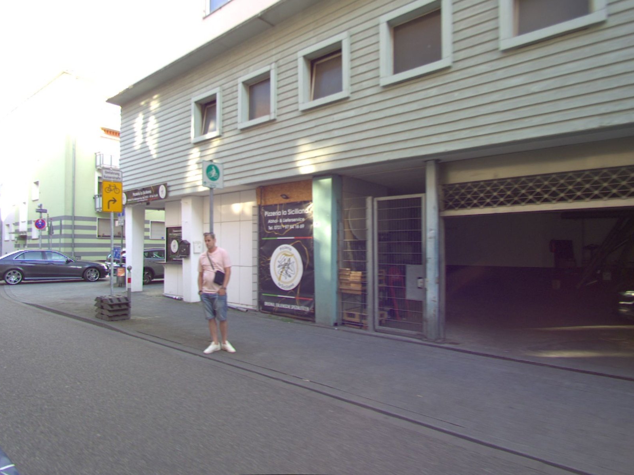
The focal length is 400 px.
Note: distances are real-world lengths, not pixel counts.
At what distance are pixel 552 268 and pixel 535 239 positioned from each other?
1.17 metres

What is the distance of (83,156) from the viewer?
24.7m

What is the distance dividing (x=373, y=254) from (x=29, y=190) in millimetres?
30343

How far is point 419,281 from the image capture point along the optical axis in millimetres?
7049

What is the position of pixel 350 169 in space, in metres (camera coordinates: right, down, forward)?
(0.64, -1.30, 7.77)

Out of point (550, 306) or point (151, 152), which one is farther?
point (151, 152)

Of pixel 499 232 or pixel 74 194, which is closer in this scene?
pixel 499 232

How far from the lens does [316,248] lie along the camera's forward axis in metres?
8.39

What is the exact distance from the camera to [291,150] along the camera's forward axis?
827cm

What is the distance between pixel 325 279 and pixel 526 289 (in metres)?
9.79

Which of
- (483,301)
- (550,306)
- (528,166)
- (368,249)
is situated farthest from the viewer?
(483,301)

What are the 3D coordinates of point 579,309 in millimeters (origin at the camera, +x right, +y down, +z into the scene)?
(6416, 1713, 10214)

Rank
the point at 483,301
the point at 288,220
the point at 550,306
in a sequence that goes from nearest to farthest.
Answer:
1. the point at 288,220
2. the point at 550,306
3. the point at 483,301

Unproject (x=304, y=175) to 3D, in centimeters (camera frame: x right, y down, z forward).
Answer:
(-28, -127, 832)

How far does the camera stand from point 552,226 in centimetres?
1533

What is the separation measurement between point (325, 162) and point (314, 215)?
3.60 ft

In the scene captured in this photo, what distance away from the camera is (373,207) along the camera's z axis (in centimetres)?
755

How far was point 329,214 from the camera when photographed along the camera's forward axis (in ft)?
26.1

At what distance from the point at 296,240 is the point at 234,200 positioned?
2636mm

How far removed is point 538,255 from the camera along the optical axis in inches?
606

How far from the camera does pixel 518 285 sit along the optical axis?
15700 mm

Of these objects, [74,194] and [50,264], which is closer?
[50,264]

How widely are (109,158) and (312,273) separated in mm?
22265
